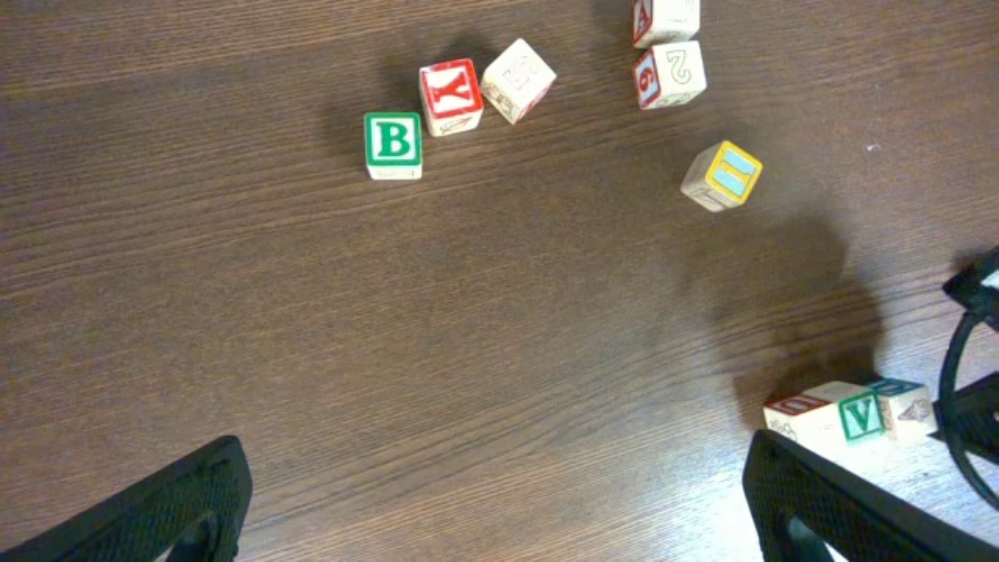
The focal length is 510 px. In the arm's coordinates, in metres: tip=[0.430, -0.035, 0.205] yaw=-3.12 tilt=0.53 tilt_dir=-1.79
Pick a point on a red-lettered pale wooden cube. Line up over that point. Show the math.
Red-lettered pale wooden cube: pixel (448, 85)
Where the gripper would land: (451, 357)
Gap right in the picture ≈ -0.005 m
Gap up in the picture ≈ 0.153 m
Picture right, in the arm's axes = (cos(yaw), sin(yaw)) = (cos(-3.12), sin(-3.12)) = (-1.000, -0.022)
Picture up, in the arm's axes = (-sin(yaw), cos(yaw)) = (0.022, -1.000)
Move = gap right · picture right + gap up · picture up = -0.005 · (-1.000, -0.022) + 0.153 · (0.022, -1.000) = (0.008, -0.153) m
New position = tip + move = (0.430, -0.035) + (0.008, -0.153) = (0.438, -0.188) m
Length of the move = √(0.008² + (-0.153)²) = 0.153 m
Already lined up (within 0.02 m)? 0.153 ≥ 0.02, so no
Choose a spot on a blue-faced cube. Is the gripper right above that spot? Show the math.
Blue-faced cube: pixel (723, 174)
Where the gripper would land: (451, 357)
Gap right in the picture ≈ 0.159 m
Gap up in the picture ≈ 0.111 m
Picture right, in the arm's axes = (cos(yaw), sin(yaw)) = (cos(-3.12), sin(-3.12)) = (-1.000, -0.022)
Picture up, in the arm's axes = (-sin(yaw), cos(yaw)) = (0.022, -1.000)
Move = gap right · picture right + gap up · picture up = 0.159 · (-1.000, -0.022) + 0.111 · (0.022, -1.000) = (-0.157, -0.114) m
New position = tip + move = (0.430, -0.035) + (-0.157, -0.114) = (0.273, -0.149) m
Length of the move = √((-0.157)² + (-0.114)²) = 0.194 m
Lined up (within 0.02 m)? 0.194 ≥ 0.02, so no
